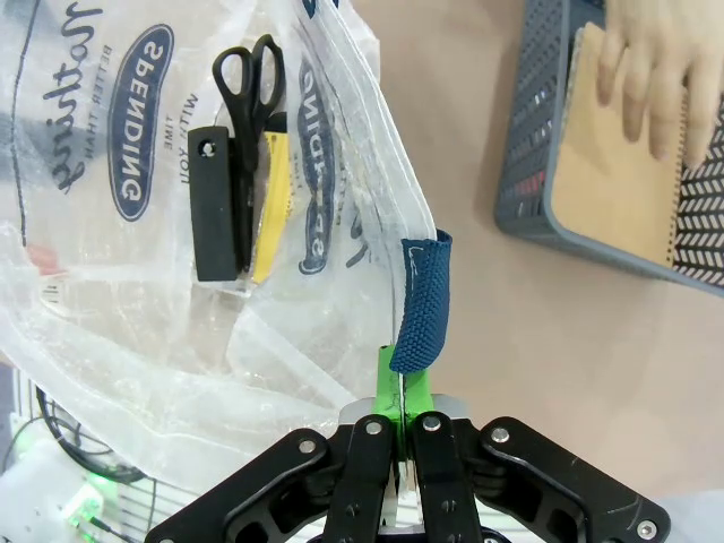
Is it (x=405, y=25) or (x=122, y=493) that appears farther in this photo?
(x=122, y=493)

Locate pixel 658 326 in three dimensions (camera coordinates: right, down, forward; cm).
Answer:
(32.4, 5.1, 36.3)

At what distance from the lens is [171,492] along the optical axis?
0.49m

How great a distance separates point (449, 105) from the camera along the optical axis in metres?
0.34

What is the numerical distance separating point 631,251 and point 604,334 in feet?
0.29

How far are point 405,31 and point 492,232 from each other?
209 millimetres

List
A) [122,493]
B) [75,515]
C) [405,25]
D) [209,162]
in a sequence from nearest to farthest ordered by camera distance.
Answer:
[209,162]
[405,25]
[75,515]
[122,493]

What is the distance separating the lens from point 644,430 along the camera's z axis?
37.1cm

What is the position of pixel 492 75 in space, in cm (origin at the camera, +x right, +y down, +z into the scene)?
(12.3, -19.5, 34.2)

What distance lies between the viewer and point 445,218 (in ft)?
1.15

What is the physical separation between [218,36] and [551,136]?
0.28 meters

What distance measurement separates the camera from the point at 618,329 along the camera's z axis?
0.36 m

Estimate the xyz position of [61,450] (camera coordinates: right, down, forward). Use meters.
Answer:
(-0.488, 0.277, 0.490)

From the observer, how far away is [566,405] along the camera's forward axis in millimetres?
364

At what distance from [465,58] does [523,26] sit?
0.268 feet

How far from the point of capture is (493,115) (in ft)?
1.13

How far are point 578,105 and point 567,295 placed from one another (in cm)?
18.9

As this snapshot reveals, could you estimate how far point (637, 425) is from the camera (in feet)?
1.21

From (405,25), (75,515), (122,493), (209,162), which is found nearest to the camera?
(209,162)

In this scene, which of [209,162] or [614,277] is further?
[614,277]

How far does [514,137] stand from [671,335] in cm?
29.0

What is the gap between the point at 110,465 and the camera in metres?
0.50

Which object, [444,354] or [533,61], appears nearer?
[533,61]
